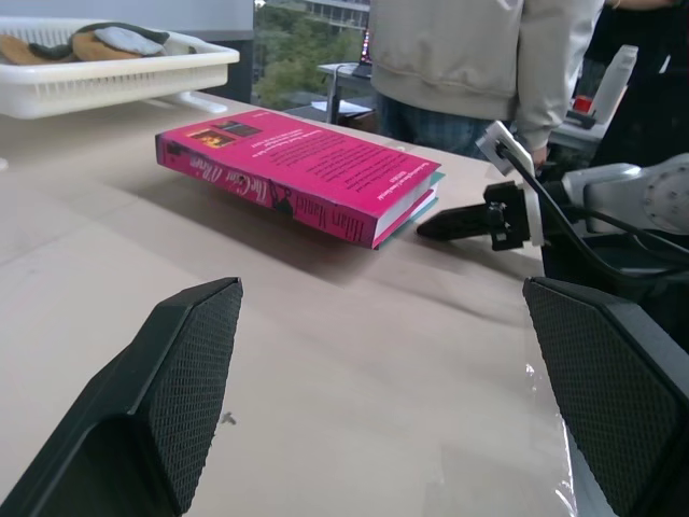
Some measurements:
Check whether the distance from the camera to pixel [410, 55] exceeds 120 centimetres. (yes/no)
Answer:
no
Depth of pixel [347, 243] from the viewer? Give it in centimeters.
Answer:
39.9 centimetres
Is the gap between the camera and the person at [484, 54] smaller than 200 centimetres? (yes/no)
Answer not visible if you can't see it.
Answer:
yes
